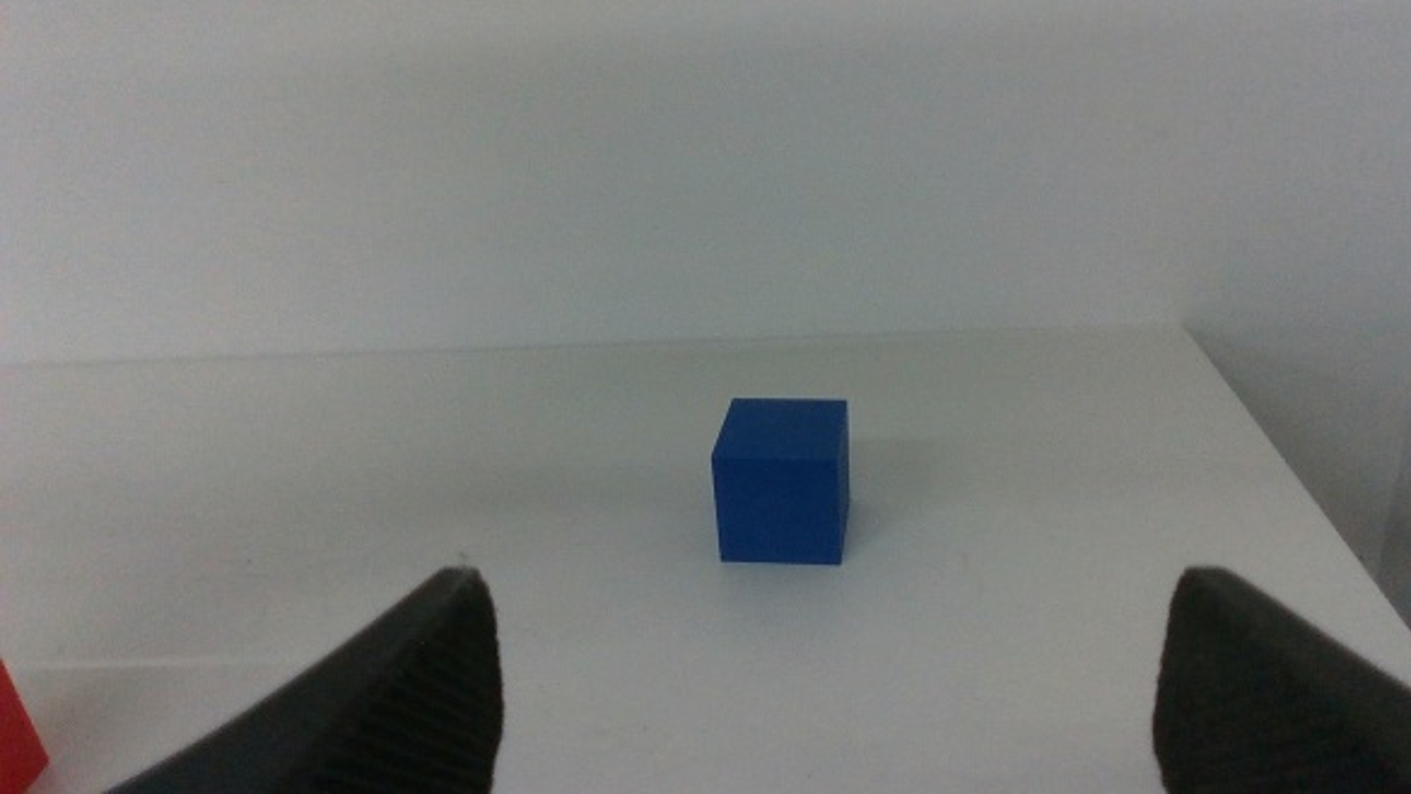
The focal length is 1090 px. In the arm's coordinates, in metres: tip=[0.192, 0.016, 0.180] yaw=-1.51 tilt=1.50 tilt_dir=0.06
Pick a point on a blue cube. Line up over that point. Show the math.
Blue cube: at (780, 452)
Spot straight below the gripper: below the image
Error right in the image: about -0.008 m
Error up in the image: about 0.277 m
Image right, in the arm's axes = (cos(yaw), sin(yaw)) = (cos(-1.51), sin(-1.51)) = (0.061, -0.998)
Image up, in the arm's axes = (-sin(yaw), cos(yaw)) = (0.998, 0.061)
Move = error right * image right + error up * image up = -0.008 * (0.061, -0.998) + 0.277 * (0.998, 0.061) = (0.276, 0.025) m
New position = tip + move = (0.192, 0.016) + (0.276, 0.025) = (0.468, 0.041) m
Distance to move = sqrt(0.276^2 + 0.025^2) = 0.277 m
Lined up before moving (within 0.02 m)? 0.277 >= 0.02, so no
